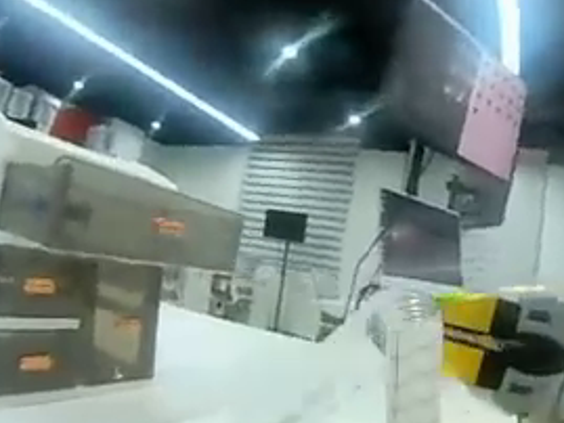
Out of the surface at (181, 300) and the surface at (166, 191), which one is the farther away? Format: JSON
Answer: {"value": "surface at (181, 300)"}
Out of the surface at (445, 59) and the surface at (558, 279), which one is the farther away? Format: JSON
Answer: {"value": "surface at (558, 279)"}
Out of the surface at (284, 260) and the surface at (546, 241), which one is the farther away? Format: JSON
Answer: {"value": "surface at (284, 260)"}
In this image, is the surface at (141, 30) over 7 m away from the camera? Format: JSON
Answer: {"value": false}
